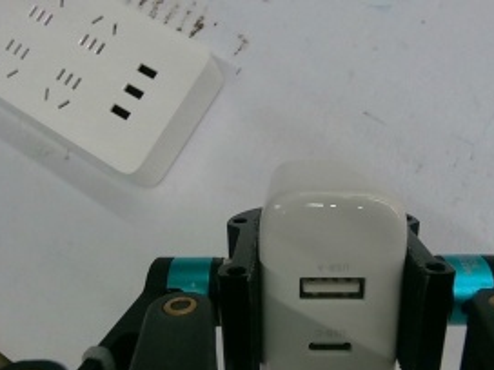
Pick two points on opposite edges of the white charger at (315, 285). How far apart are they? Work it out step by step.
Actual span ≈ 3.0 cm
Edge pixels: (262, 285), (400, 285)
Span in the image = 400 − 262 = 138 px
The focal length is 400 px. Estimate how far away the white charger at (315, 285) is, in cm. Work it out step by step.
Distance from the camera = focal length × actual span ÷ span in the image = 400 × 3.0 ÷ 138 = 8.7 cm
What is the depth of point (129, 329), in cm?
7.3
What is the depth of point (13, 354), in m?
0.234
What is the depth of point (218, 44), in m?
0.252
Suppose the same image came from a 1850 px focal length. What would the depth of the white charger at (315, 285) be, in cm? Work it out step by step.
Distance from the camera = focal length × actual span ÷ span in the image = 1850 × 3.0 ÷ 138 = 40.2 cm
